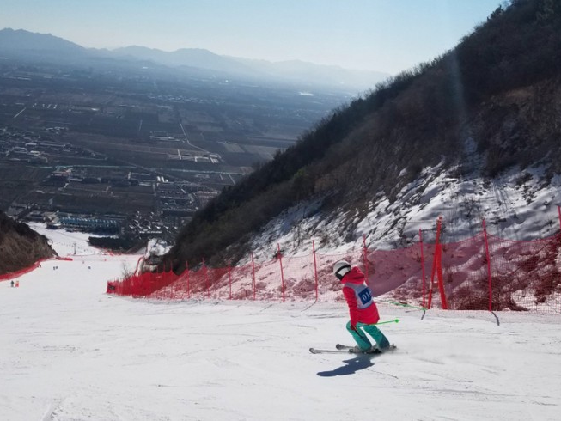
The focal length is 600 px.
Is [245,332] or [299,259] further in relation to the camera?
[299,259]

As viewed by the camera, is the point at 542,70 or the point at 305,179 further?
the point at 305,179

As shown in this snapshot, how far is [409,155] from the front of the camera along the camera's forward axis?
24187mm

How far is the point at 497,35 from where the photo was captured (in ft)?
87.1

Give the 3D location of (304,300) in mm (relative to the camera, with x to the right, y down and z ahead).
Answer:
(577, 2145, 14294)

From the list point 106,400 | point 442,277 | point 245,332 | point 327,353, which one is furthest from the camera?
point 442,277

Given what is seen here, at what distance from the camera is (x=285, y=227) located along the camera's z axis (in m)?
27.0

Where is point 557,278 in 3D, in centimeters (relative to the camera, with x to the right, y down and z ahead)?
(521, 129, 1114)

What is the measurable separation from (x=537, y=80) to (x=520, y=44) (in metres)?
3.10

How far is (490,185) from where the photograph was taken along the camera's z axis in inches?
729

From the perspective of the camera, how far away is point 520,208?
16.3 m

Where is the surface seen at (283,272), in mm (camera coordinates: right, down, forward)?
(110, 1930, 18551)

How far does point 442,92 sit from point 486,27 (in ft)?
20.2

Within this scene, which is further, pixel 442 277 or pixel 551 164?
pixel 551 164

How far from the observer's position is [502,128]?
21001 mm

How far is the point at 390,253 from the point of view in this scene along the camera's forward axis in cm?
1567

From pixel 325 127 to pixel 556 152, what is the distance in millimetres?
21023

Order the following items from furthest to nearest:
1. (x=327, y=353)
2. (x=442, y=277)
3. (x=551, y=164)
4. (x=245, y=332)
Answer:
(x=551, y=164), (x=442, y=277), (x=245, y=332), (x=327, y=353)

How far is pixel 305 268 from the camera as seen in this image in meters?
18.2

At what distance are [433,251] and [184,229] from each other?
28837 millimetres

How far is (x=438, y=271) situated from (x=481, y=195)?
7.47m

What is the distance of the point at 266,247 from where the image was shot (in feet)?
85.2

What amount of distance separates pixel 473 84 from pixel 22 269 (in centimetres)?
3990
